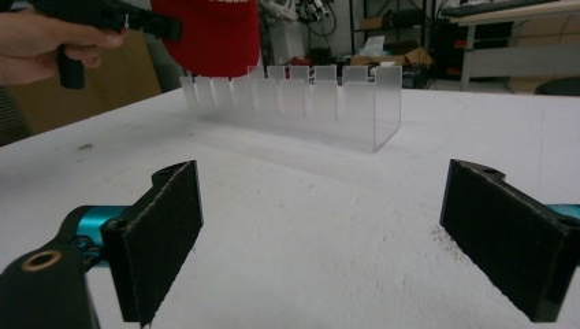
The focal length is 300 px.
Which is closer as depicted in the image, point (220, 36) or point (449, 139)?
point (449, 139)

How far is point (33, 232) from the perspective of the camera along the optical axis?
24.8cm

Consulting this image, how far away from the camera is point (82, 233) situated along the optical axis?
68mm

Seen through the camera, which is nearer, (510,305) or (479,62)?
(510,305)

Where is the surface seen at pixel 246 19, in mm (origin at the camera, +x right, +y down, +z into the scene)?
(-51, -175, 357)

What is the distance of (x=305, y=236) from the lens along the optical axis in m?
0.20

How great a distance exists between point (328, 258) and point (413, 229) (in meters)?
0.06

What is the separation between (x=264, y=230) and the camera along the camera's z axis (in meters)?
0.21

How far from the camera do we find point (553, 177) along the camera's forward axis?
0.21m

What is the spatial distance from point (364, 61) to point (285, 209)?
259.5 cm

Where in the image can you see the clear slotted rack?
(301, 103)

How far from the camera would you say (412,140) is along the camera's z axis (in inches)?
11.48

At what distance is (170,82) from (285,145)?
193.3cm

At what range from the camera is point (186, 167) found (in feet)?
0.30

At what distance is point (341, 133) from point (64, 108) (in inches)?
75.09

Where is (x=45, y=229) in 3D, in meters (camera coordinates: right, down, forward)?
(-0.205, 0.054, 0.248)

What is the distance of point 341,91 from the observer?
0.27 meters

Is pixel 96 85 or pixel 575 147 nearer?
pixel 575 147
